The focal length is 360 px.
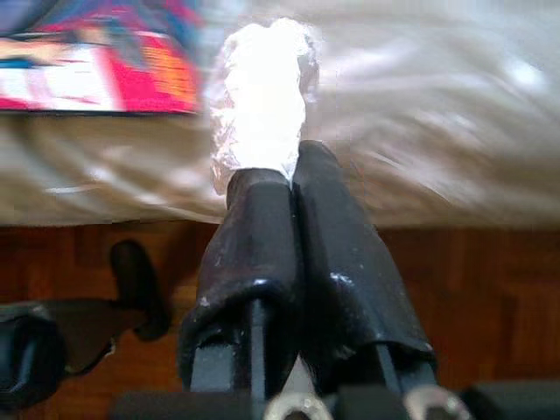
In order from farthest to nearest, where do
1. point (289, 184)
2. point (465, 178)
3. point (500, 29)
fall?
point (465, 178) > point (500, 29) > point (289, 184)

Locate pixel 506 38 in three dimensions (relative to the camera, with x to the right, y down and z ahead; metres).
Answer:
(0.134, -0.100, 0.208)

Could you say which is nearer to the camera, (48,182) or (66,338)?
(48,182)

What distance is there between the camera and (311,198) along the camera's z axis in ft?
0.222

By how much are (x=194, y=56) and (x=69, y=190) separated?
0.139 meters

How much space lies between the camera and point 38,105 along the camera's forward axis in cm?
22.2

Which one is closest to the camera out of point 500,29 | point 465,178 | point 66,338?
point 500,29

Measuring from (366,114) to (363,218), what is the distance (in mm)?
171

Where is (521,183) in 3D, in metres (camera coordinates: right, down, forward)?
(0.178, -0.016, 0.258)

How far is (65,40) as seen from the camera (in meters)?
0.215

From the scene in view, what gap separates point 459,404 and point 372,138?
19.3cm

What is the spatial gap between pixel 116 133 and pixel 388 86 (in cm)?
18.1

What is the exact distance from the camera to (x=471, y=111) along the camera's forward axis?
0.725 feet

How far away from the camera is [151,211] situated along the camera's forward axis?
0.274 metres

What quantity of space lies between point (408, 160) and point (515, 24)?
98 millimetres

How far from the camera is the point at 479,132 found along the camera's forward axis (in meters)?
0.229

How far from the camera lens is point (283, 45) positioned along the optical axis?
0.106 meters

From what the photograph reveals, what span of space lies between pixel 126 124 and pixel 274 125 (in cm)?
18.1

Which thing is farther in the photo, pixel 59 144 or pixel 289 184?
pixel 59 144

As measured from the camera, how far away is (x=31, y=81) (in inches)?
8.64

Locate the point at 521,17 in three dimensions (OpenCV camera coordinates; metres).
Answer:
(0.141, -0.111, 0.206)

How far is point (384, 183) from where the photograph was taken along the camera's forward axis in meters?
0.252

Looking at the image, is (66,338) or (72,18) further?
(66,338)
